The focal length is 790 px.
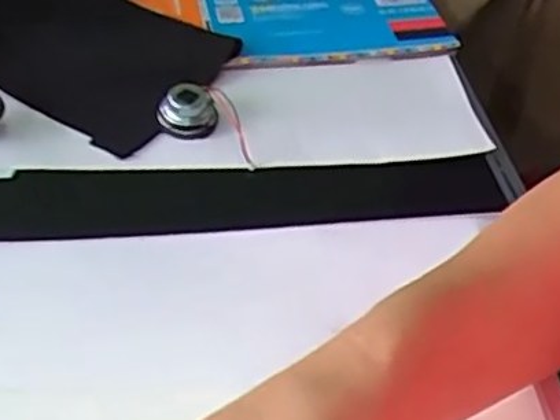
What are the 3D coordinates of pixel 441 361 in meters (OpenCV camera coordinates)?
(0.055, 0.052, 0.271)

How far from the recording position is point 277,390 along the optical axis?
23.3 centimetres

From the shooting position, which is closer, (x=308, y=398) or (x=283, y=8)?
(x=308, y=398)

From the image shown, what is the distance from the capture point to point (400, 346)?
254 millimetres

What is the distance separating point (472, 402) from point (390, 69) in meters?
0.276

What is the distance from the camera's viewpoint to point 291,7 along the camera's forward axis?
565 mm

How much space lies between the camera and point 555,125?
80.1cm

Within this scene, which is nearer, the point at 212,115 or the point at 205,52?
the point at 212,115

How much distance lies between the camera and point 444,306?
10.96 inches

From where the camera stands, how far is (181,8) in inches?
23.33

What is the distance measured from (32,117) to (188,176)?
105mm

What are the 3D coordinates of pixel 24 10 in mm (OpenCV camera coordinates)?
(-188, -146, 571)

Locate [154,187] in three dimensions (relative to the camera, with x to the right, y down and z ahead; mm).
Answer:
(-71, -13, 444)

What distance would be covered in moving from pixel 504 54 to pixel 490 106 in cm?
5.6

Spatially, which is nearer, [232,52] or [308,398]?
[308,398]

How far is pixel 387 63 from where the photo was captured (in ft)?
1.705

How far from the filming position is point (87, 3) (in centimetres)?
56.5

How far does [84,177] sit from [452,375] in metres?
0.247

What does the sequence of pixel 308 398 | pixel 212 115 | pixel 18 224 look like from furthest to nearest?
pixel 212 115
pixel 18 224
pixel 308 398

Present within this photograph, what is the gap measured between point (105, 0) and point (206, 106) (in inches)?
6.19

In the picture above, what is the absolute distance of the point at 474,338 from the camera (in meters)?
0.289

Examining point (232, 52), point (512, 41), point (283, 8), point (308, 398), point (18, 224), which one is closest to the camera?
point (308, 398)
